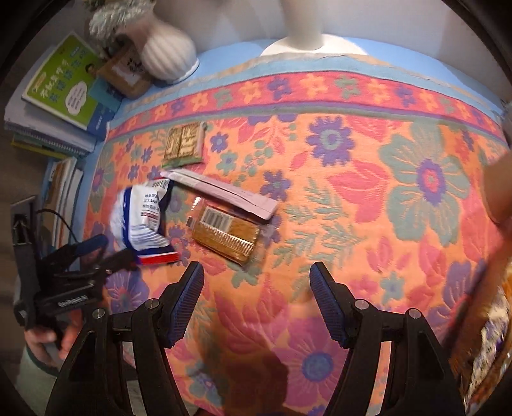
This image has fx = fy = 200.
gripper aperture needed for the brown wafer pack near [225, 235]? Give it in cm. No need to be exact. ~4 centimeters
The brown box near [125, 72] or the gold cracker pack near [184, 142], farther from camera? the brown box
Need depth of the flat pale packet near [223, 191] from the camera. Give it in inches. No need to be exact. ~7 inches
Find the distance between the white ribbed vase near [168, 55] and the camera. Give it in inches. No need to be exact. ~8 inches
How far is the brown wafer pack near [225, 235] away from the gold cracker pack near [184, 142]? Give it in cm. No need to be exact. ~12 centimeters
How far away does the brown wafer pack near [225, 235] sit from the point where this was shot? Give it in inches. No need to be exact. ~7 inches
